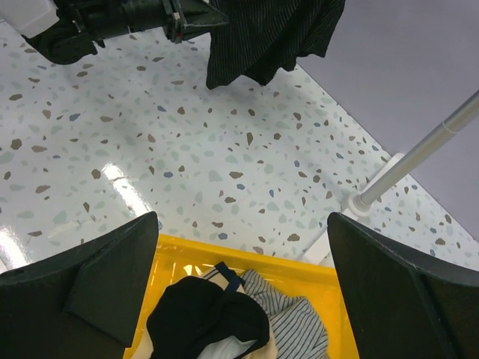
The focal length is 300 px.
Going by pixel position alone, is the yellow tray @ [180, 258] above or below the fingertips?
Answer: below
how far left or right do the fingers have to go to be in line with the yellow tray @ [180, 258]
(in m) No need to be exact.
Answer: left 0.10 m
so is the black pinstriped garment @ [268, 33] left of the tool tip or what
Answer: no
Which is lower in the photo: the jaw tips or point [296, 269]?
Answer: point [296, 269]
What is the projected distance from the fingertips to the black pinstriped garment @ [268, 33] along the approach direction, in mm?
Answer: 418 mm
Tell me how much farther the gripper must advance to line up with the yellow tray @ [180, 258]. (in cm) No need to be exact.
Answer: 12 cm
